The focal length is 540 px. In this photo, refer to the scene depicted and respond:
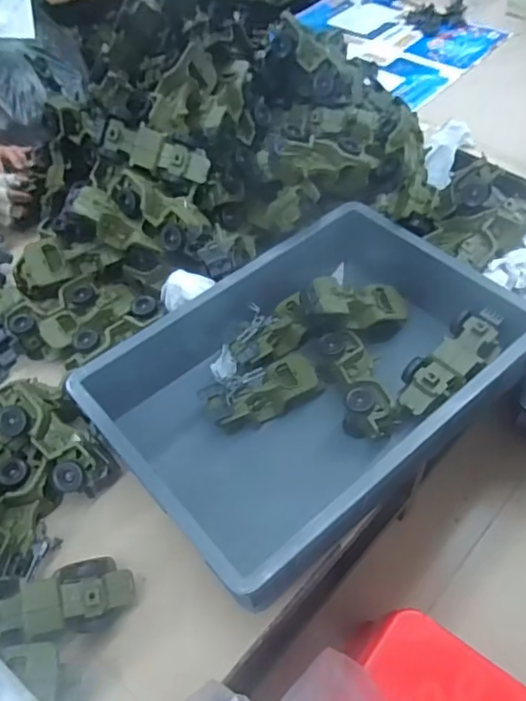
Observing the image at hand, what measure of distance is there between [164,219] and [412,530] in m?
1.048

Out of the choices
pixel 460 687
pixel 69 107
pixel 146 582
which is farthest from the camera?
pixel 69 107

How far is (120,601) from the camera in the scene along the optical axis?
0.658 m

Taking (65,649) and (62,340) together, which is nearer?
(65,649)

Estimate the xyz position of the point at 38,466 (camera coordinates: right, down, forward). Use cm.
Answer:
(-32.3, 17.1, 77.3)

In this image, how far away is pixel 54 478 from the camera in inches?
29.51

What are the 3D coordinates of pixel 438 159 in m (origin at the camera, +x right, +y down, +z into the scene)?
(0.359, -0.382, 1.158)

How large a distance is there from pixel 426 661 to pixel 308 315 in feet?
1.922

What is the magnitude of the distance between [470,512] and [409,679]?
75.9 centimetres

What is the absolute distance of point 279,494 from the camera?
0.830 m

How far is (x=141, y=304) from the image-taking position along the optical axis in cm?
95.1

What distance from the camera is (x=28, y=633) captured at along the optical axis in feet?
2.006

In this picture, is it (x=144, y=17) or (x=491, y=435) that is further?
(x=491, y=435)

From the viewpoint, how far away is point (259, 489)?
0.830 m

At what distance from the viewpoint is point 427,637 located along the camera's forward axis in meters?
0.833

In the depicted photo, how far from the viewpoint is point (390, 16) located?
1801 mm

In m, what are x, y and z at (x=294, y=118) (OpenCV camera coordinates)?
(0.068, -0.488, 1.232)

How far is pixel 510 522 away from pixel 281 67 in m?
1.293

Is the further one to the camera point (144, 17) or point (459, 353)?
point (144, 17)

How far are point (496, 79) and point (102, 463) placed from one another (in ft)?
4.600

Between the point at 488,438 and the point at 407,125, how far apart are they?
2.774 ft

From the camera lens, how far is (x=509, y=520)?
4.894 feet

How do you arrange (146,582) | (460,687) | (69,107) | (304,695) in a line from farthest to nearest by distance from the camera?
1. (69,107)
2. (460,687)
3. (146,582)
4. (304,695)
